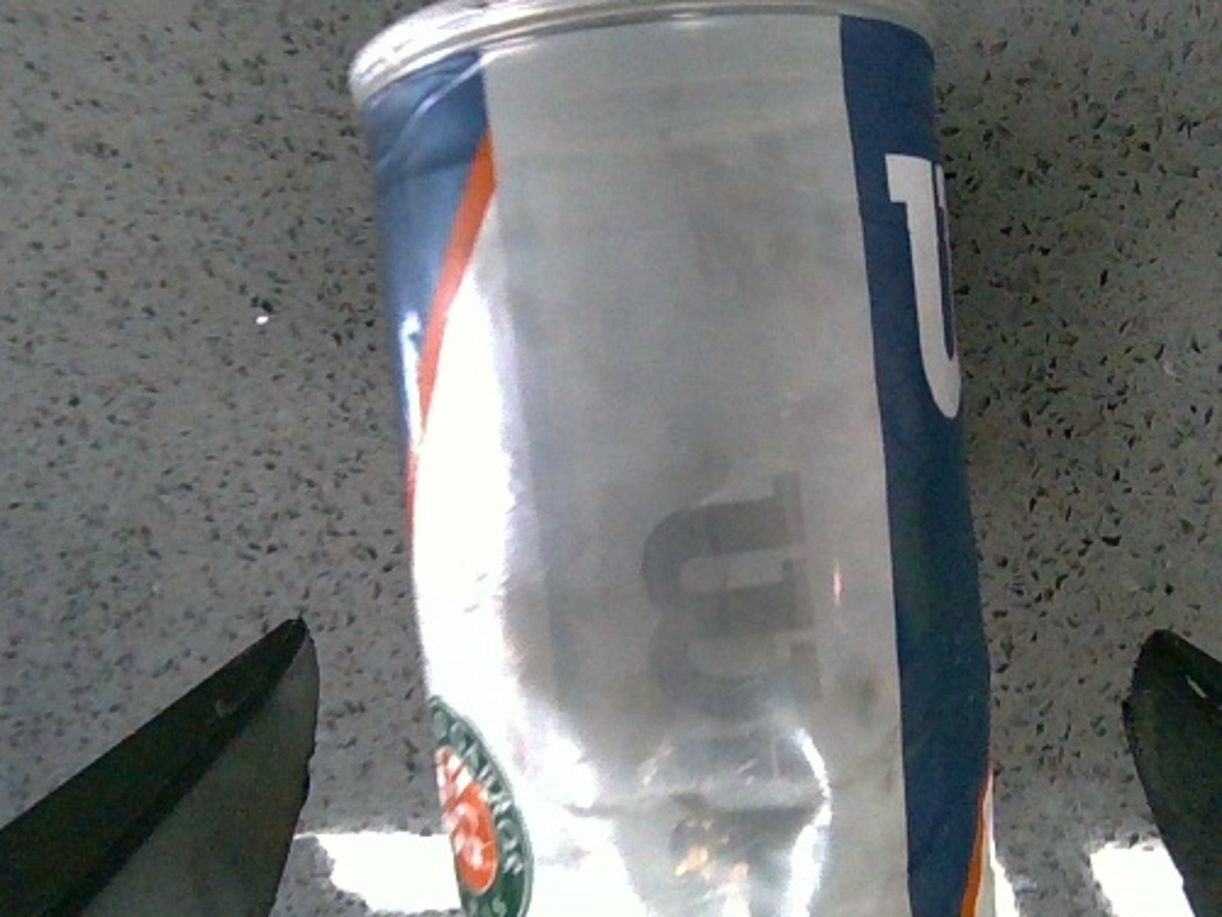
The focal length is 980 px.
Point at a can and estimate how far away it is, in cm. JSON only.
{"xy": [659, 179], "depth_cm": 9.7}
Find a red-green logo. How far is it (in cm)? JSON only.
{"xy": [486, 827], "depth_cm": 11.3}
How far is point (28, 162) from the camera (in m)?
0.20
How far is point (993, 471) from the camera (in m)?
0.16
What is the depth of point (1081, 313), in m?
0.15
